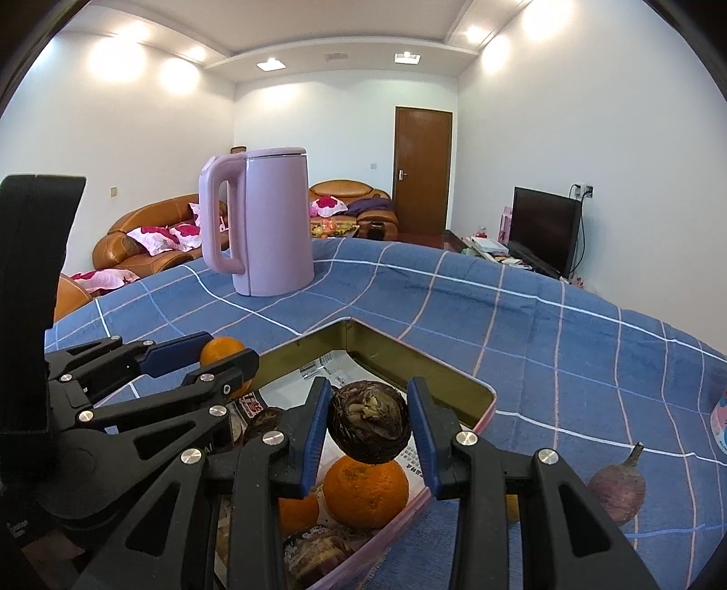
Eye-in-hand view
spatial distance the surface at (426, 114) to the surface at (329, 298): 14.2 ft
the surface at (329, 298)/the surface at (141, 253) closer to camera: the surface at (329, 298)
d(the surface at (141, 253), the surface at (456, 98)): 15.0 ft
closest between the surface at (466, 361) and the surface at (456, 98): the surface at (466, 361)
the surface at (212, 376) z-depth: 0.4 ft
